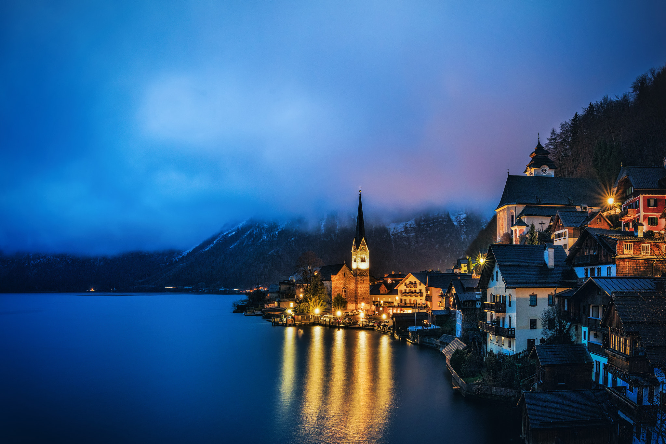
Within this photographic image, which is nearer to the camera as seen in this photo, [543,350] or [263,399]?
[543,350]

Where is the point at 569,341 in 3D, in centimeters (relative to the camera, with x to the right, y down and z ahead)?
(1562, 790, 2752)

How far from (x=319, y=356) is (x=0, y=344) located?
52.7m

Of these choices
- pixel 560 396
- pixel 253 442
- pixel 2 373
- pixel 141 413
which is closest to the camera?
pixel 560 396

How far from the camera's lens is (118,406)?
3219 cm

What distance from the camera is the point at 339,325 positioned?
76688 mm

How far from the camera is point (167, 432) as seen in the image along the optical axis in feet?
87.7

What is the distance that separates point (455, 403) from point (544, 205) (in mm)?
48152

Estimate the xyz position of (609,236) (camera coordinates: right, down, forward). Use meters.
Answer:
(19.42, 0.99, 29.25)

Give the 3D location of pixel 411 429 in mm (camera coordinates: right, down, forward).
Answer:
(4857, 12788, 25625)

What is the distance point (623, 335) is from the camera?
19.6m

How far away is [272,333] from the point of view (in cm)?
7294

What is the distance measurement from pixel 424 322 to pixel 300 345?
1918 centimetres

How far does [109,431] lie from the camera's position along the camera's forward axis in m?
27.0

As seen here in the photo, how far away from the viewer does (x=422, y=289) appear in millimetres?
73938

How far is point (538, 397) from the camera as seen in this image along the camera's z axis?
20.8 meters

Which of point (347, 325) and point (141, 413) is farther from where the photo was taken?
point (347, 325)

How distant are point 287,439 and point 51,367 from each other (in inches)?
1432

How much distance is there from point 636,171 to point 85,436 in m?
57.9

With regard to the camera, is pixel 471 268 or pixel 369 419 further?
pixel 471 268

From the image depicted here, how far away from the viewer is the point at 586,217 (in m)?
42.6

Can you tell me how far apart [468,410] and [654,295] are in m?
13.3

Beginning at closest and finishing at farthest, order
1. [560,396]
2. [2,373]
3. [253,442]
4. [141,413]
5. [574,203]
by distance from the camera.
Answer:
[560,396] → [253,442] → [141,413] → [2,373] → [574,203]
